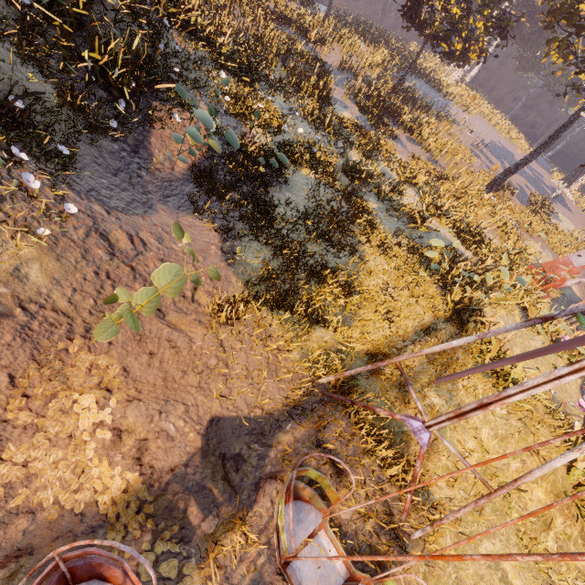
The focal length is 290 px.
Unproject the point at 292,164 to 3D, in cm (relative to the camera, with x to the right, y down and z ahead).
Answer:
(2, -510, 1162)

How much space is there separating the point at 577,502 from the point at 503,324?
6.62 m

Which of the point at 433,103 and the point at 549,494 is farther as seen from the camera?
the point at 433,103

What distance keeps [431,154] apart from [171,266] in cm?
2412

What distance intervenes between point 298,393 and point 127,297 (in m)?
3.42

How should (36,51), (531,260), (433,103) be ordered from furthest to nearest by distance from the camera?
(433,103), (531,260), (36,51)

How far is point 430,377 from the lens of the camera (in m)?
7.63

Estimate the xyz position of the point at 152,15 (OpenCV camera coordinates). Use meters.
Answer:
(-5.03, -9.94, 10.48)

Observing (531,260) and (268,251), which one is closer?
(268,251)

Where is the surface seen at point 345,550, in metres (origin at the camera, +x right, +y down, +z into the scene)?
(0.84, 4.15, 4.70)

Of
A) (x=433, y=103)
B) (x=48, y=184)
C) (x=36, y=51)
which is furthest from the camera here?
(x=433, y=103)

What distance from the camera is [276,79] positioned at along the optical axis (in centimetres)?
1631

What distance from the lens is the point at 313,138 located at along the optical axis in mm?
14000

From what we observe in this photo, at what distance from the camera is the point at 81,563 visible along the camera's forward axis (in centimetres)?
296

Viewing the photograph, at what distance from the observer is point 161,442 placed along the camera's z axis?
4340 mm

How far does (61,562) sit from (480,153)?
1418 inches

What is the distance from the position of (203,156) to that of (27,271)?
636 cm

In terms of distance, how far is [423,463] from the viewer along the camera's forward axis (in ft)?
21.3

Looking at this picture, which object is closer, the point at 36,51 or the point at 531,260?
the point at 36,51

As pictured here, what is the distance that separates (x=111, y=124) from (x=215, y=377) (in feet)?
22.4

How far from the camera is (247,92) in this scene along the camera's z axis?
12.8 metres

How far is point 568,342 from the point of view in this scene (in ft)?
12.7

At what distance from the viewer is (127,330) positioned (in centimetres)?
548
